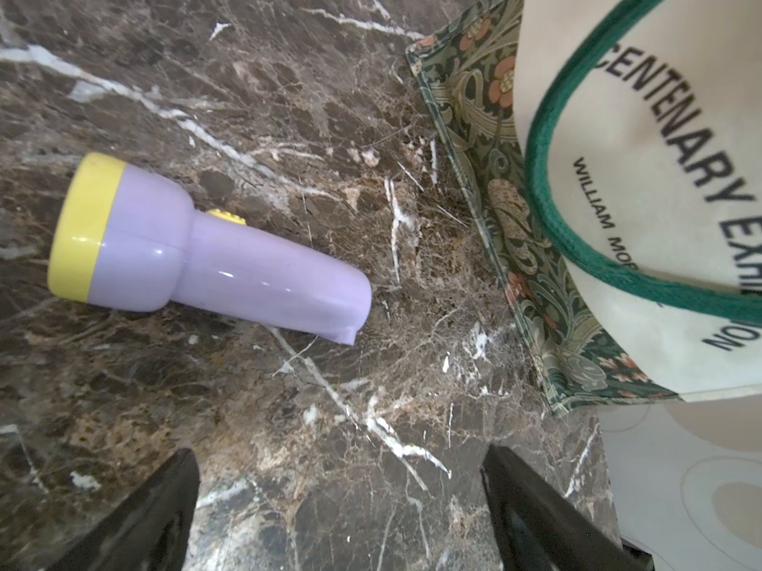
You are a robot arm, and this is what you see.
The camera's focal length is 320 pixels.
### What's the horizontal offset of the floral-patterned cloth at pixel column 463, row 62 from the tool tip in this view? Roughly is fine.
Roughly 10 centimeters to the right for the floral-patterned cloth at pixel column 463, row 62.

### Measured only along the gripper's pointing direction, how far away from the fingertips is the floral-patterned cloth at pixel column 463, row 62? Roughly is fine.
About 23 centimeters.

### To aim at the floral-patterned cloth at pixel column 463, row 62, must I shift up or down in what my camera sees?
Nudge it up.

